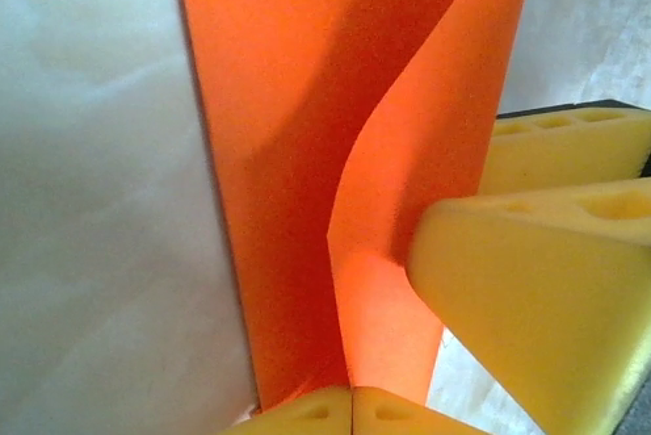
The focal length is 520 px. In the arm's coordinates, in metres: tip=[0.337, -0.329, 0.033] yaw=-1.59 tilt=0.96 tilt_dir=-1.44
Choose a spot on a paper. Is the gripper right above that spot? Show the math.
Paper: at (293, 101)
Where the gripper would land: (303, 388)
Gap right in the picture ≈ -0.001 m
Gap up in the picture ≈ 0.055 m
Picture right, in the arm's axes = (cos(yaw), sin(yaw)) = (cos(-1.59), sin(-1.59)) = (-0.019, -1.000)
Picture up, in the arm's axes = (-sin(yaw), cos(yaw)) = (1.000, -0.019)
Move = gap right × picture right + gap up × picture up = -0.001 × (-0.019, -1.000) + 0.055 × (1.000, -0.019) = (0.055, 0.000) m
Target = tip + move = (0.337, -0.329) + (0.055, 0.000) = (0.392, -0.329) m
Distance to move = √(0.055² + 0.000²) = 0.055 m
Lined up (within 0.02 m)? 0.055 ≥ 0.02, so no
